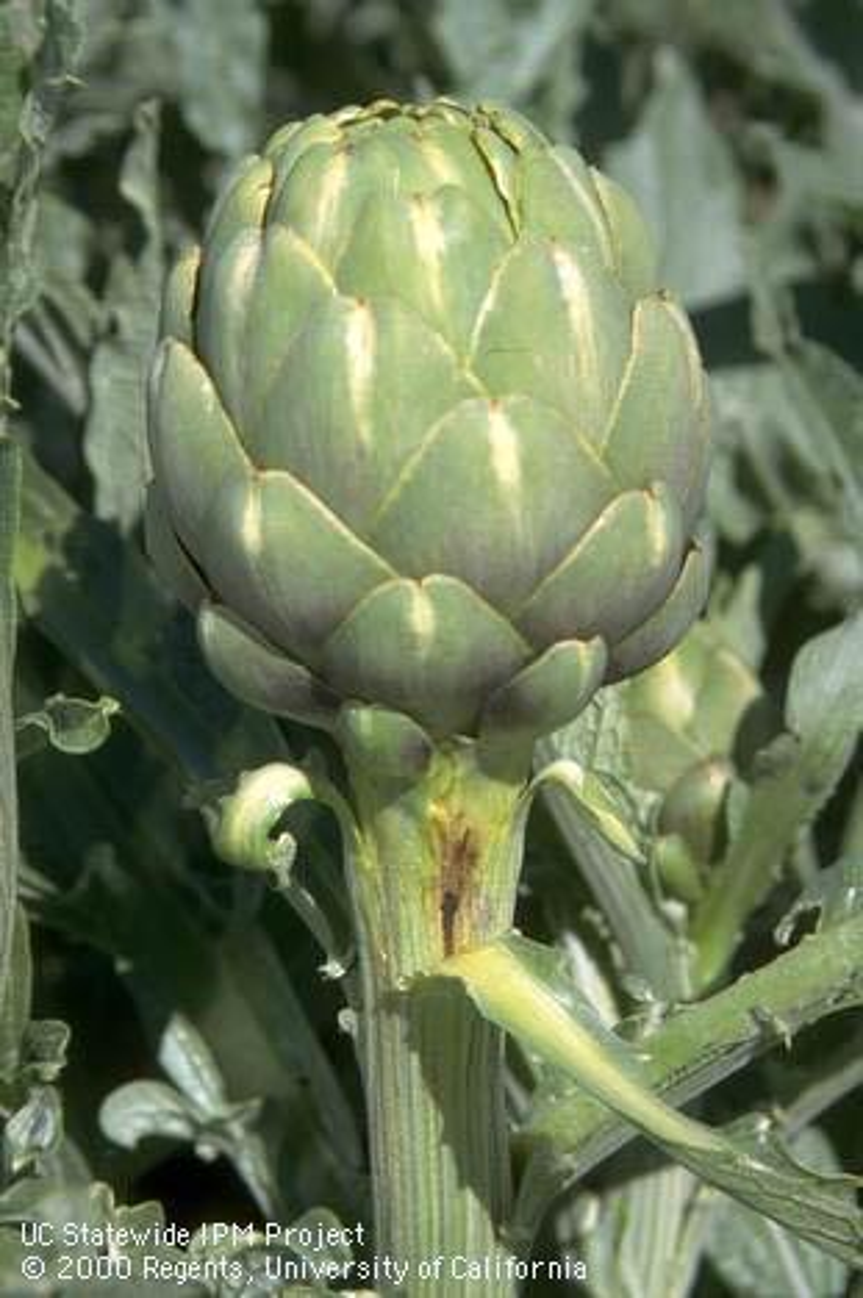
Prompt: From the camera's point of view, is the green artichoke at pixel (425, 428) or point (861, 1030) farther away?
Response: point (861, 1030)

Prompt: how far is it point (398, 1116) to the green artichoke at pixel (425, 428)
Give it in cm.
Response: 13.0 cm

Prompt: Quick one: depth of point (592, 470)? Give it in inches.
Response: 23.7 in

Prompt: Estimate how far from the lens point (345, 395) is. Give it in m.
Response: 0.597 m

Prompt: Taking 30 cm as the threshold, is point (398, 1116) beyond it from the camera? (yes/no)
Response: yes

